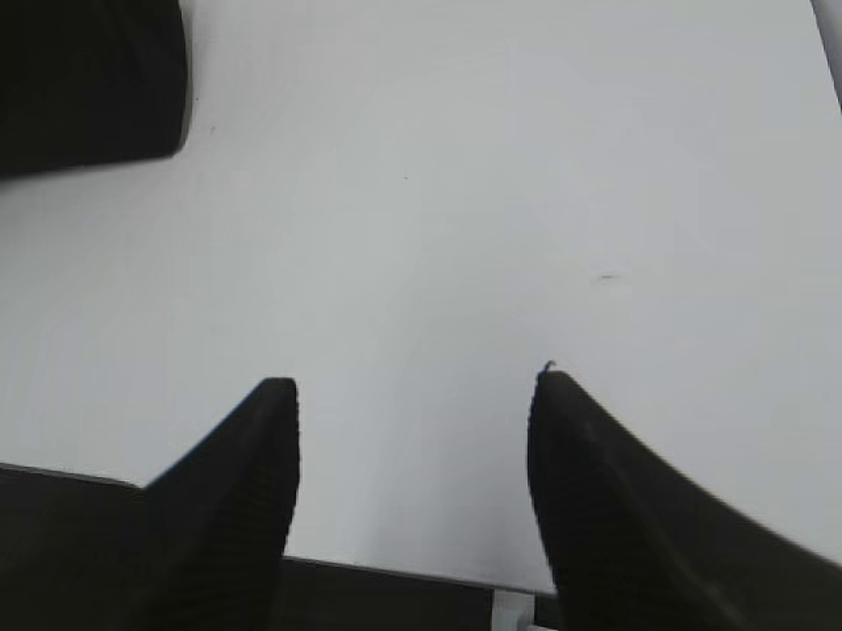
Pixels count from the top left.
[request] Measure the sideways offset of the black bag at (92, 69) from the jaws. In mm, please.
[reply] The left/right gap between the gripper fingers and the black bag at (92, 69) measures 179 mm to the left.
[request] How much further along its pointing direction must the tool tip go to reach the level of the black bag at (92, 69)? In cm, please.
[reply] Moving straight along its axis, the tool tip reaches the level of the black bag at (92, 69) after 29.5 cm.
